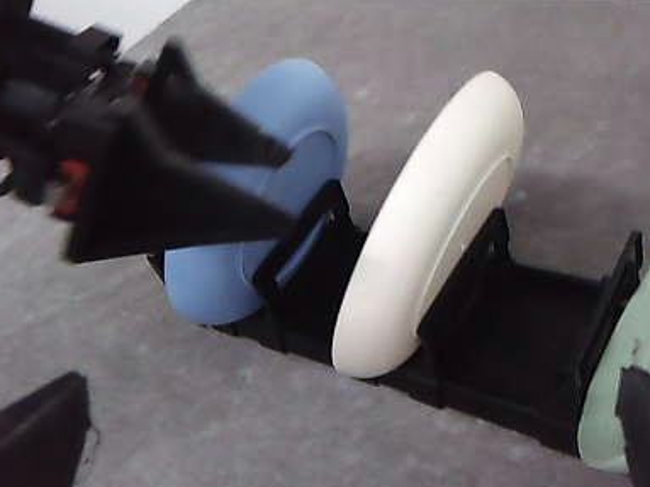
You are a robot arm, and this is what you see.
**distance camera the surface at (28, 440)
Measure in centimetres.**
That's 10.3 centimetres.

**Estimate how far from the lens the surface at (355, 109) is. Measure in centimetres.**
It's 76.1 centimetres away.

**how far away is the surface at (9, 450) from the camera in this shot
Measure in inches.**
That's 3.9 inches.

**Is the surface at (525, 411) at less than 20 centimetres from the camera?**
Nope.

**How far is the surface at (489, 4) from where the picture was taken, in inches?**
Looks like 32.3 inches.

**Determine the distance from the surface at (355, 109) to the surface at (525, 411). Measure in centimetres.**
That's roughly 40.4 centimetres.

